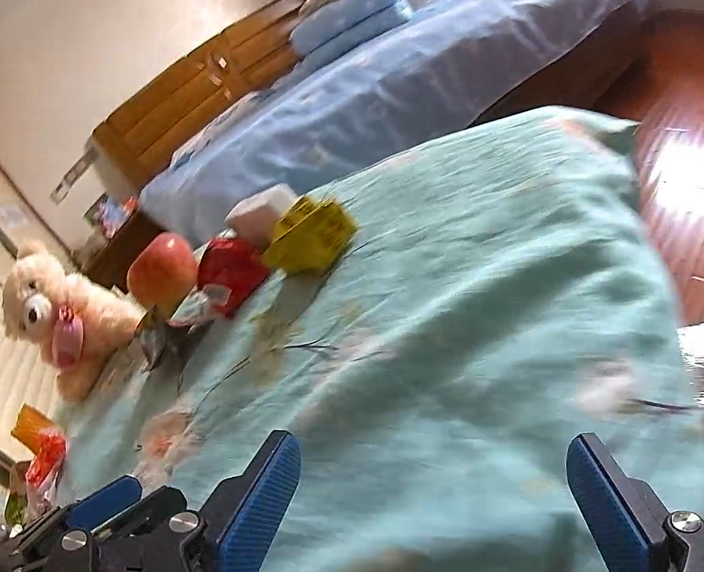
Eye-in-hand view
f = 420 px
<question>Roughly how far is point [462, 450] from point [83, 436] in the actual scene?
[A] 0.476 meters [B] 0.929 meters [C] 1.811 meters [D] 0.244 meters</question>
<answer>A</answer>
<question>From where the camera sits, does point [211, 477] lie nearer than point [262, 139]?
[A] Yes [B] No</question>
<answer>A</answer>
<question>What distance is point [455, 135] from the camera at?
[A] 0.654 meters [B] 1.198 meters [C] 0.357 meters</question>
<answer>C</answer>
<question>Tell me the distance from the viewpoint to point [462, 450].
[A] 0.071 meters [B] 0.148 meters [C] 0.050 meters [D] 0.103 meters</question>
<answer>B</answer>
<question>In this picture, how far from the camera is point [551, 63]?
[A] 2.056 meters [B] 0.942 meters [C] 0.431 meters</question>
<answer>B</answer>
<question>distance camera point [83, 436]
[A] 0.416 meters [B] 0.668 meters</question>
<answer>A</answer>
<question>the camera and point [115, 55] less than 0.9 meters apart?
[A] No [B] Yes</question>
<answer>A</answer>
